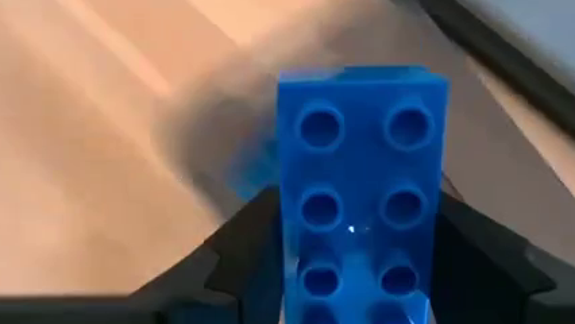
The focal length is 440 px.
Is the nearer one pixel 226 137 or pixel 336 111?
pixel 336 111

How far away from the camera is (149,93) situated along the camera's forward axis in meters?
0.291

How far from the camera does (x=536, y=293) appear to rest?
6.0cm

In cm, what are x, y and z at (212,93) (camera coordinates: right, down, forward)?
(-5.0, -4.6, 29.2)

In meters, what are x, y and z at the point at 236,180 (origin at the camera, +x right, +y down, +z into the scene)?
(-0.032, 0.011, 0.278)

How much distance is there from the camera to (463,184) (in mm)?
267

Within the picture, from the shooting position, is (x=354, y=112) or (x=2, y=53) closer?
(x=354, y=112)

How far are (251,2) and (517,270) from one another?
28.3 cm

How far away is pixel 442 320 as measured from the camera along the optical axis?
3.15 inches

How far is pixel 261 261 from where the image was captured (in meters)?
0.078

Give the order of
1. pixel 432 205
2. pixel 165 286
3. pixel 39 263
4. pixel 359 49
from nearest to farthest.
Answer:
pixel 165 286 < pixel 432 205 < pixel 39 263 < pixel 359 49

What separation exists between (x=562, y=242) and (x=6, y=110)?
1.168ft

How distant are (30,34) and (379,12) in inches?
9.61

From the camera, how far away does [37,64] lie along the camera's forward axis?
0.963ft

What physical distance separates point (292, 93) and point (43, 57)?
0.906 ft

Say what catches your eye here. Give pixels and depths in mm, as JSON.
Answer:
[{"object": "blue block", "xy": [361, 209], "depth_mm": 87}]

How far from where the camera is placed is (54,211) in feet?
0.889

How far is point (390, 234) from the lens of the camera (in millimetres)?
89
